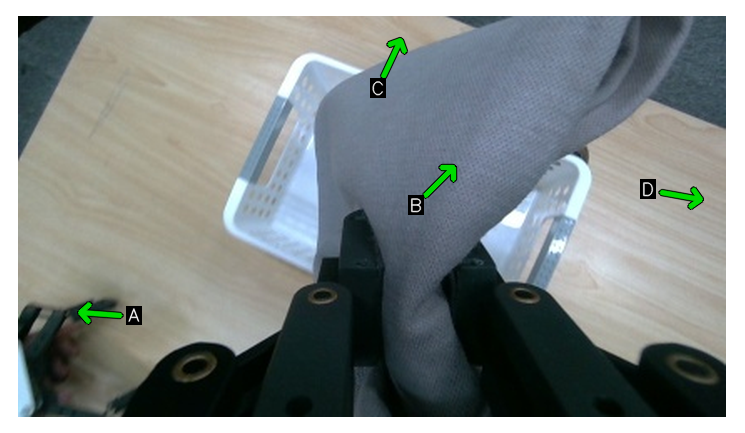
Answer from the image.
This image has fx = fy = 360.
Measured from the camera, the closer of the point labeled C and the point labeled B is the point labeled B.
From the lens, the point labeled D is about 34 cm away.
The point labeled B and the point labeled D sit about 40 cm from each other.
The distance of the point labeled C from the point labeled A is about 44 cm.
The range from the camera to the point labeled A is 37 cm.
